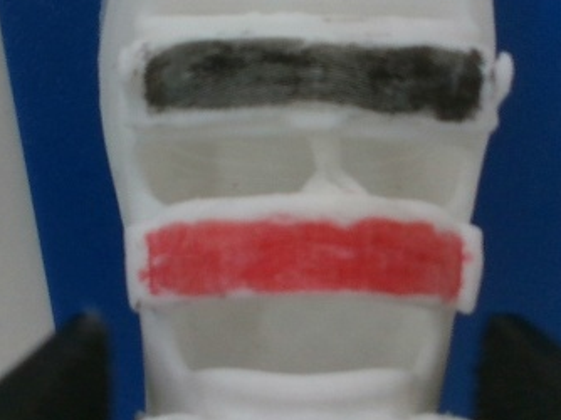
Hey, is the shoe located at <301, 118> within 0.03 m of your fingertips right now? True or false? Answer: false
